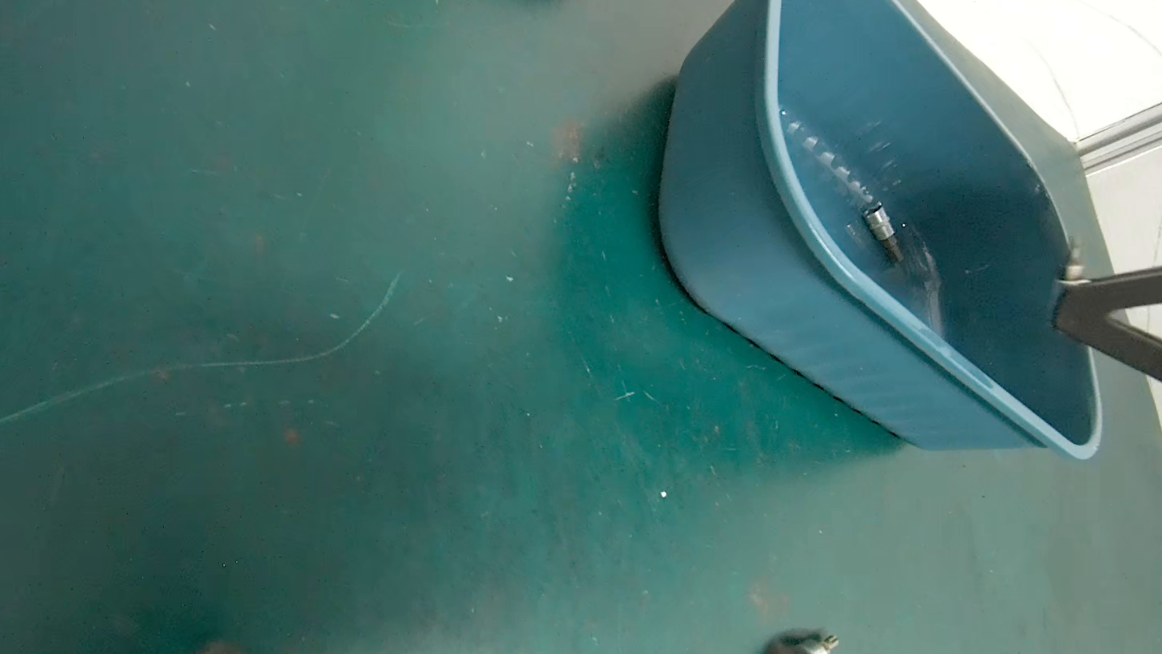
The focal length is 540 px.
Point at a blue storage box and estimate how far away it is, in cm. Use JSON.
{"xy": [828, 121], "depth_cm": 28.2}
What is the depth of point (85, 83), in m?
0.132
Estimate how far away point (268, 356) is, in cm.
13.9
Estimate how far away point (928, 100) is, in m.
0.263
